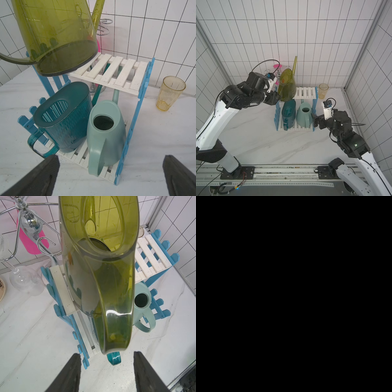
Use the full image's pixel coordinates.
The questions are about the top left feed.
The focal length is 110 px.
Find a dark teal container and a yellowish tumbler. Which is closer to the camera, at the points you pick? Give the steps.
Dark teal container: pixel (63, 115), depth ≈ 27.2 cm
Yellowish tumbler: pixel (170, 93), depth ≈ 43.2 cm
Depths: 27.2 < 43.2
Closer to the camera: dark teal container
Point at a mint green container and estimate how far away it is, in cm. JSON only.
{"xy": [106, 132], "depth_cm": 25.6}
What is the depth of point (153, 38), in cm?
50.3
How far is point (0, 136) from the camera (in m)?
0.444
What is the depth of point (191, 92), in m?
0.596
